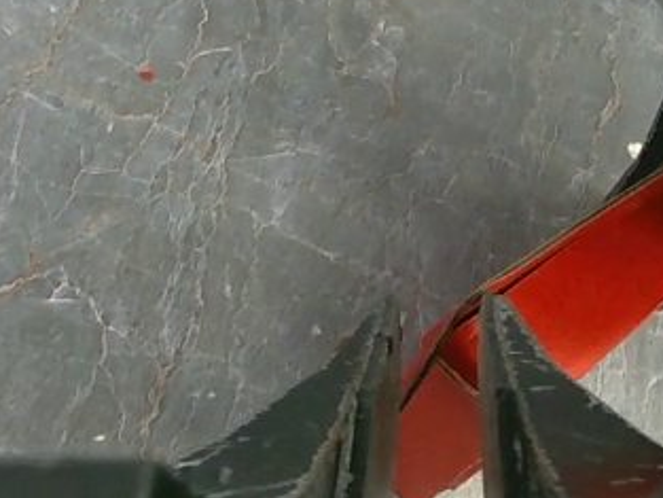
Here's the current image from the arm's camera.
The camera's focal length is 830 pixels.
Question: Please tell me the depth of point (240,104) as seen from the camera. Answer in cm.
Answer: About 26 cm.

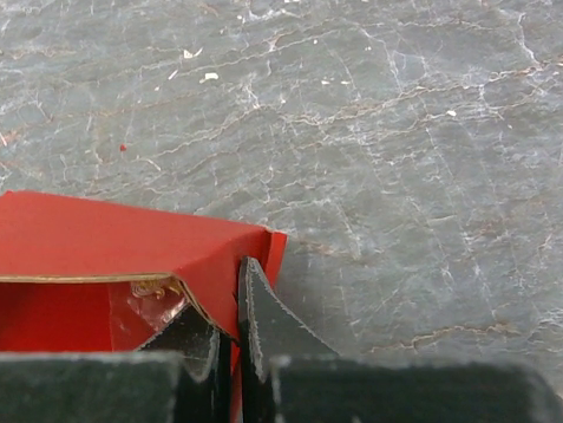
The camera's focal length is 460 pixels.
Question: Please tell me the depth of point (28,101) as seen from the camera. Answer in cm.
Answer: About 26 cm.

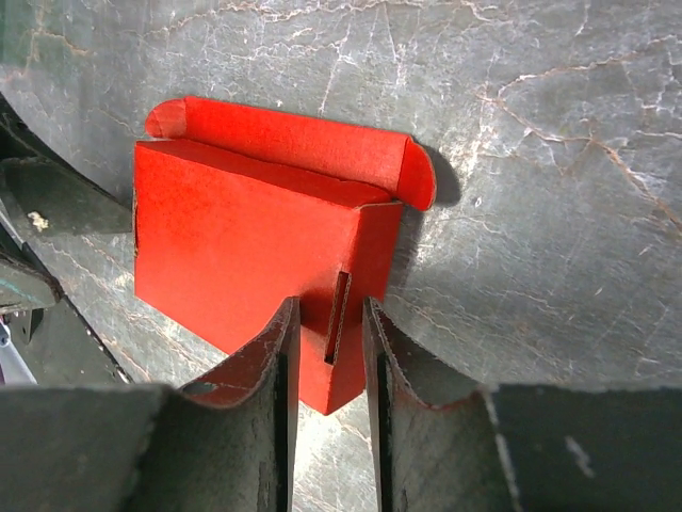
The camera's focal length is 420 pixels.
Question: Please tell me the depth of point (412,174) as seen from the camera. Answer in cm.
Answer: About 14 cm.

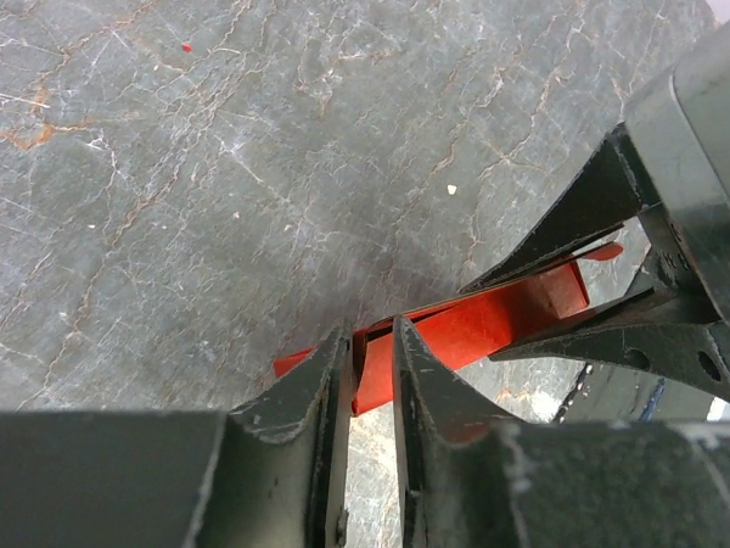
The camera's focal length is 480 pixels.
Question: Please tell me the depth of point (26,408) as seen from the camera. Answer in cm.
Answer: About 19 cm.

